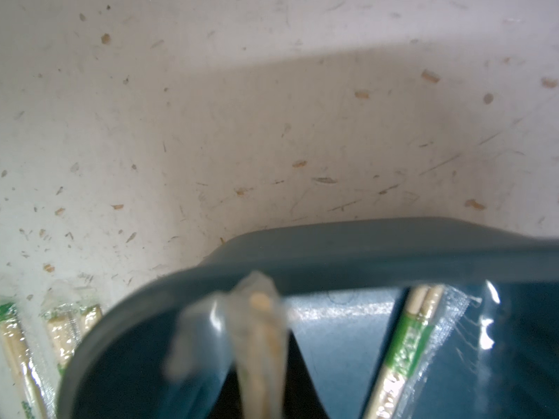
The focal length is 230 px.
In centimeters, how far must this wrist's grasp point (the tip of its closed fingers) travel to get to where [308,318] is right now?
2.7

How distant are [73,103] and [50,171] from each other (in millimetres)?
34

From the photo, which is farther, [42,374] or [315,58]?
[42,374]

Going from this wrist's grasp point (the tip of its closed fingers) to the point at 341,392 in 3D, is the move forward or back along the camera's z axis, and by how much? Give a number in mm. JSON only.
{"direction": "forward", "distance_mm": 28}

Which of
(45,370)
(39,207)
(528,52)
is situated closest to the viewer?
(528,52)

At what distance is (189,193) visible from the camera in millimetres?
108

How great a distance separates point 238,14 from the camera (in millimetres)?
91

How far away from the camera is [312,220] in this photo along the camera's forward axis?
0.11 m

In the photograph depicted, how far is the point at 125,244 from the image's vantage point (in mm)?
115

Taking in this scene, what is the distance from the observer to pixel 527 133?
0.10 meters

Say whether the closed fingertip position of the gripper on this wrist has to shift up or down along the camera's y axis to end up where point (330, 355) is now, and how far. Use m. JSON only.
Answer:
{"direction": "down", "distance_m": 0.019}

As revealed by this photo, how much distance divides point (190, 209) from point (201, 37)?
0.225 feet

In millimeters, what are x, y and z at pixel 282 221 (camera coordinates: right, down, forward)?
(1, 5, 108)

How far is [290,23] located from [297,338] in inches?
5.16

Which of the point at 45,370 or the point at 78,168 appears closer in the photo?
the point at 78,168

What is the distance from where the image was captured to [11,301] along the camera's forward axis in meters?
0.12

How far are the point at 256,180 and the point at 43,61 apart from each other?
4.19 inches

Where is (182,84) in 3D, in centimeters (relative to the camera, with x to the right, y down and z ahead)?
(-4.1, -5.0, 9.8)

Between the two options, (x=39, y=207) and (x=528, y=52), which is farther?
(x=39, y=207)

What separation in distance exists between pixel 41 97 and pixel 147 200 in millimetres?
64

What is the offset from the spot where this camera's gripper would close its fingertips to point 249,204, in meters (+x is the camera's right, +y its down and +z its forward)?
(-0.010, -0.052, 0.012)

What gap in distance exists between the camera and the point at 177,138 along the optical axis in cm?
10.3

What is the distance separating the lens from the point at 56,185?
0.11 m

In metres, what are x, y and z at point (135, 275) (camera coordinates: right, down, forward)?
(-0.075, 0.032, 0.119)

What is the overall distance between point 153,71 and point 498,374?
0.20 m

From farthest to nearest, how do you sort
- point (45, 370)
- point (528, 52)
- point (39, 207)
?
point (45, 370)
point (39, 207)
point (528, 52)

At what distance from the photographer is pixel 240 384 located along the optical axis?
0.07 metres
